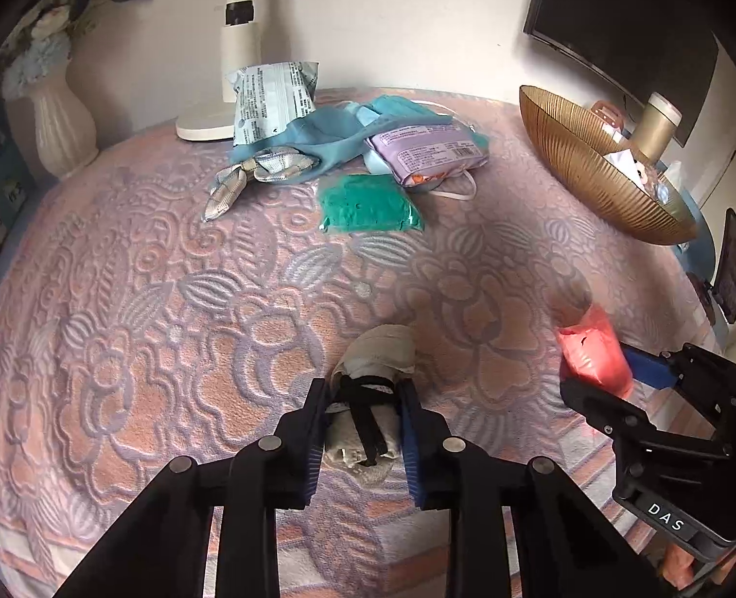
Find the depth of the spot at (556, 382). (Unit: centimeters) 13.4 cm.
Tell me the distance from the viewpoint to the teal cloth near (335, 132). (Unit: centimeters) 21.1 cm.
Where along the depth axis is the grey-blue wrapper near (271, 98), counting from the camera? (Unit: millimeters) 192 mm.
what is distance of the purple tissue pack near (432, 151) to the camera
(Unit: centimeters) 16.9 cm.
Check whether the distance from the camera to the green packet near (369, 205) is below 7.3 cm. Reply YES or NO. NO.
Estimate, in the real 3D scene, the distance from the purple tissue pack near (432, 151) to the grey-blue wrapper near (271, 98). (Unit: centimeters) 13.7 cm.
